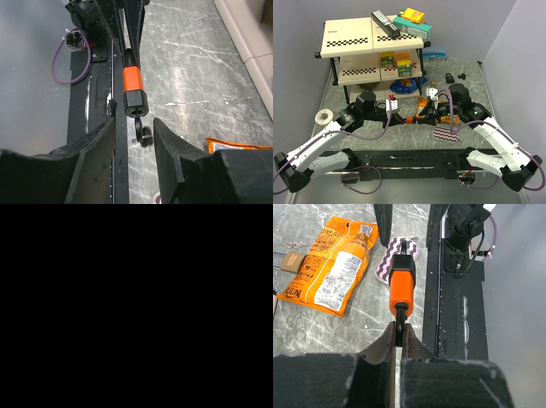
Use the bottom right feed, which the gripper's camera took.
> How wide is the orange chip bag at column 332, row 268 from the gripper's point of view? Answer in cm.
15.5 cm
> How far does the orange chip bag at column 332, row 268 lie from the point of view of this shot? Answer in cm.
40.3 cm
